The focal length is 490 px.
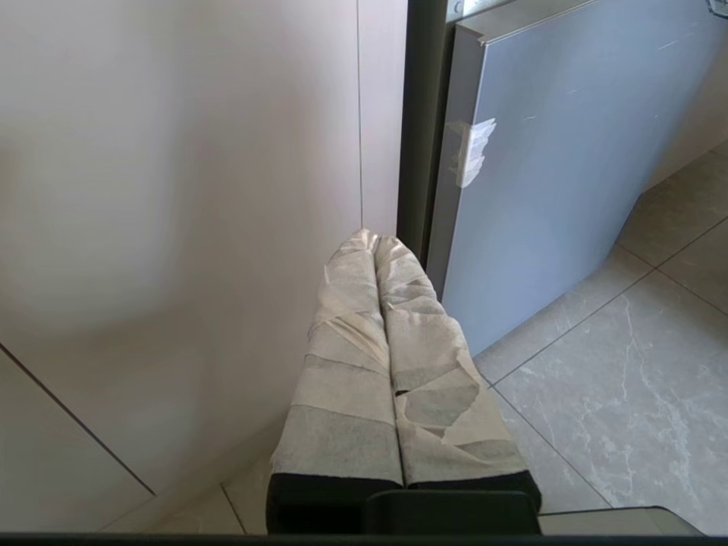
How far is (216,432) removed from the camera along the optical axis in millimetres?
843

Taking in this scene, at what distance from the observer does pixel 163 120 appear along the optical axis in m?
0.445

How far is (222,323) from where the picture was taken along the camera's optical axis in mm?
673

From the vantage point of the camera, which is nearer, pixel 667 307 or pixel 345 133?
pixel 345 133

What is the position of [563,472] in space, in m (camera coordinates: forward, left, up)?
(1.026, -0.394, -0.397)

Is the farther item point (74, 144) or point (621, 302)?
point (621, 302)

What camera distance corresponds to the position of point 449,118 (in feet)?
2.059

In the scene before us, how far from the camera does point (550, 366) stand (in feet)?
3.840

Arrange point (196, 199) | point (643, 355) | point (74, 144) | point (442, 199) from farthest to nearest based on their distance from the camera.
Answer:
point (643, 355) > point (442, 199) > point (196, 199) > point (74, 144)

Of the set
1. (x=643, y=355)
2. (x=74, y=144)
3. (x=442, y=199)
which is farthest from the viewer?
(x=643, y=355)

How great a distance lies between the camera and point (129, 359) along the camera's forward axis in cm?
60.4

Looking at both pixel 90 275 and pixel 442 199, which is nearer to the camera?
pixel 90 275

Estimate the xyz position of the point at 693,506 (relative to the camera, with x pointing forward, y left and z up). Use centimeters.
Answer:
(99.3, -62.0, -44.3)

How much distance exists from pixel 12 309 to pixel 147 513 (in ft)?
1.888

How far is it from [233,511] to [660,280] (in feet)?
3.806

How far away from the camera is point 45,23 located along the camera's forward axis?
1.128 feet

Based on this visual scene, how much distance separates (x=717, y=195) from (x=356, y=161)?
4.441ft

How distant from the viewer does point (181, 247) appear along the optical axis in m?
0.549

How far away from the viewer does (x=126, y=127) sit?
0.427m

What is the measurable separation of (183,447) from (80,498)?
16.2cm

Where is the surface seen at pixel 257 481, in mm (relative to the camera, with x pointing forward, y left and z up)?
(978, 215, -414)

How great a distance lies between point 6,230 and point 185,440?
1.622 feet

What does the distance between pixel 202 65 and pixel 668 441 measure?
112.6 cm
